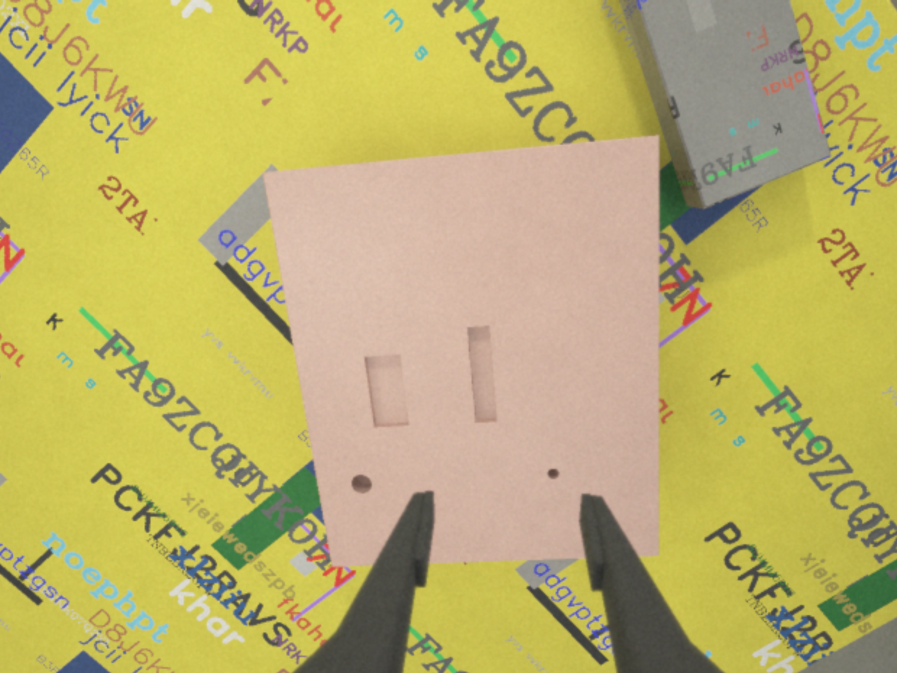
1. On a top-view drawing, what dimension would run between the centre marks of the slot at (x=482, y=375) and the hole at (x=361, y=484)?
2.6 inches
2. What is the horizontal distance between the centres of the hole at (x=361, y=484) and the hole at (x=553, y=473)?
3.0 inches
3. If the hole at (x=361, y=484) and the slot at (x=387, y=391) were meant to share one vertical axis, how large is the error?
1.6 inches
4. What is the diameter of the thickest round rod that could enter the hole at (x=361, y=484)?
0.3 inches
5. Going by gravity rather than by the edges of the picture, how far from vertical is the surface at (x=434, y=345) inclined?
90°
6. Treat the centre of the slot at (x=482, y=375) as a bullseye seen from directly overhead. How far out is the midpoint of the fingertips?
0.4 inches
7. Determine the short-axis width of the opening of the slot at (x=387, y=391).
0.5 inches
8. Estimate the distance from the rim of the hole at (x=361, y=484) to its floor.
0.3 inches
